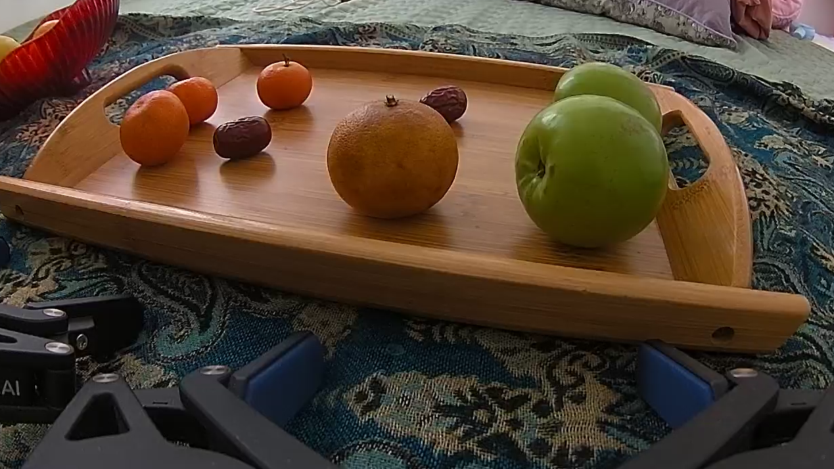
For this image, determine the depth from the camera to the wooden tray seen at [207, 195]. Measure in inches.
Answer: 8.2
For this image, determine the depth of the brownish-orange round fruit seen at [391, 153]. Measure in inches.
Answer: 7.1
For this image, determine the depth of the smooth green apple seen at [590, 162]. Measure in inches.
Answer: 6.6
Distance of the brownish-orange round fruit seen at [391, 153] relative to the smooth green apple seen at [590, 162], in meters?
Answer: 0.071
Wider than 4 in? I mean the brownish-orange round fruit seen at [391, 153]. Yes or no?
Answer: no
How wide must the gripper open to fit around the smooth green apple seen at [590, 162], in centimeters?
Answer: 5.6
